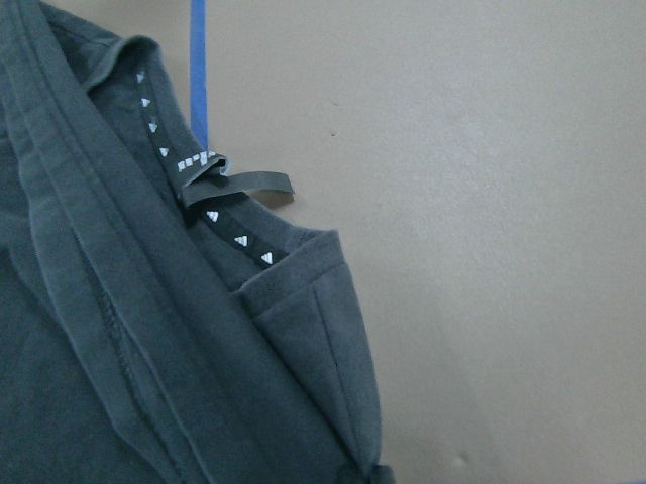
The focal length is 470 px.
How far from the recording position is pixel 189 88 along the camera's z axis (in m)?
0.278

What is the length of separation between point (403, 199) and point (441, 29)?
0.391ft

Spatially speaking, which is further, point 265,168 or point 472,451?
point 265,168

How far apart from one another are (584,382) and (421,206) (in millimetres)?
101

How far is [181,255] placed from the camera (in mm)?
207

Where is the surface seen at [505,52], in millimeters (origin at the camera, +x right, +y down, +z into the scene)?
(102, -106, 264)

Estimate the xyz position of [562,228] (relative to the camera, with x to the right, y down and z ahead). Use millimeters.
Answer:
(109, -6, 213)

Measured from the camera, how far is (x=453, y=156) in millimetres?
237

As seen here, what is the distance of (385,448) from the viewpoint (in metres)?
0.180

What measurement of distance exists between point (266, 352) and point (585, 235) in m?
0.150

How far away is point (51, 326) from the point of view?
0.215 metres

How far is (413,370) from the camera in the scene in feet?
0.627

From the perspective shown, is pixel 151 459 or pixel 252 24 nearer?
pixel 151 459

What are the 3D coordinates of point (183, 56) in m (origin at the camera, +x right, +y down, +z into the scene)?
(-0.088, -0.114, 0.290)

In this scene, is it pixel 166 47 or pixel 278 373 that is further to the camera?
pixel 166 47

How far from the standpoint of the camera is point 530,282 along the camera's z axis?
203mm

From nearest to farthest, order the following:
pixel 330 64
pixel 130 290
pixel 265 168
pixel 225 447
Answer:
pixel 225 447 → pixel 130 290 → pixel 265 168 → pixel 330 64

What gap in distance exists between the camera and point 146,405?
187 millimetres

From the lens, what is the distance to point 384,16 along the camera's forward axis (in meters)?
0.286

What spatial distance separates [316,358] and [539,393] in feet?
0.292

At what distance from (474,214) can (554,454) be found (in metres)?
0.105

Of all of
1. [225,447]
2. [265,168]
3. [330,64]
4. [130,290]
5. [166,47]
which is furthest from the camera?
[166,47]
